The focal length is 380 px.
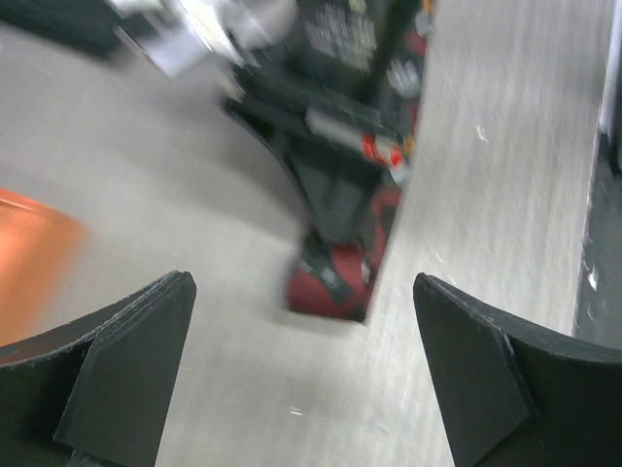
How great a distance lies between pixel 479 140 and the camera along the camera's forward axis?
294 mm

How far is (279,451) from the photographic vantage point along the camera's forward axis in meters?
0.227

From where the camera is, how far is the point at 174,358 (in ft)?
0.424

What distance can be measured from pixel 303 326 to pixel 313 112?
0.444 feet

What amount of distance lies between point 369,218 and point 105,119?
0.198 meters

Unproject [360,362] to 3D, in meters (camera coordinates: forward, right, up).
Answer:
(0.245, 0.031, -0.081)

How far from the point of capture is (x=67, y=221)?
0.795 ft

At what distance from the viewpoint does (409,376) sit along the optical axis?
24.6cm

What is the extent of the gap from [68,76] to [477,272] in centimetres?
32.5

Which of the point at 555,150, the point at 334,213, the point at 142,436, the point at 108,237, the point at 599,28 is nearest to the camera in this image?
the point at 142,436

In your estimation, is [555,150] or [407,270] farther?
[555,150]

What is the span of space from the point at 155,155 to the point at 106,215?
0.052 m

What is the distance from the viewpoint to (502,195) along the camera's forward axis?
28.5 cm

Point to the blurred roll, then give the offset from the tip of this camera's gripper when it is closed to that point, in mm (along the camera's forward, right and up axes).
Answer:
(331, 288), offset (78, 15, -13)

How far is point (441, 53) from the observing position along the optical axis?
31.1cm

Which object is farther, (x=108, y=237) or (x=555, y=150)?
(x=555, y=150)

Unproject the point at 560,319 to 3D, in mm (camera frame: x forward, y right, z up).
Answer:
(266, 175, -59)

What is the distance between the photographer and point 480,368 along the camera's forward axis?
9.4 cm
